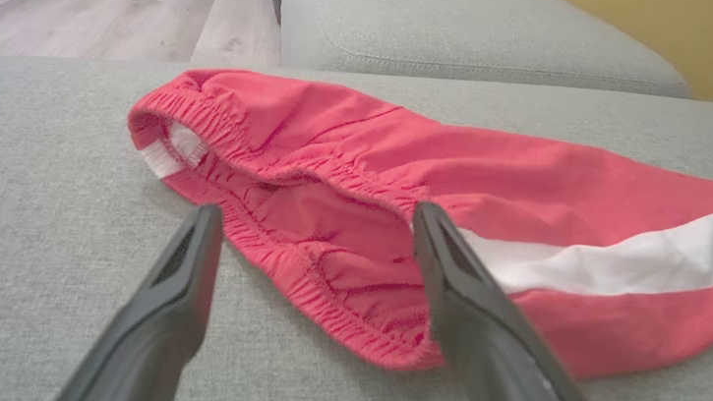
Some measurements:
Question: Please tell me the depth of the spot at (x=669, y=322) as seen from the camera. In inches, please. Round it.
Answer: Depth: 8 in.

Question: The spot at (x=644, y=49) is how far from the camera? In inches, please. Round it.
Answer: 30 in or so.

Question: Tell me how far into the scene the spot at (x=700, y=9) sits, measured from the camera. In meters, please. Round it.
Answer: Looks like 0.76 m.

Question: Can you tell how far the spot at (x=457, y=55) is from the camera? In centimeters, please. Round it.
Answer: It's 63 cm away.

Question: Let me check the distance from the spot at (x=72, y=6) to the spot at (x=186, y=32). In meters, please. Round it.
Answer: Best guess: 0.48 m.

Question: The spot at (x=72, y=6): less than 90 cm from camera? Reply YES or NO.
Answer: NO

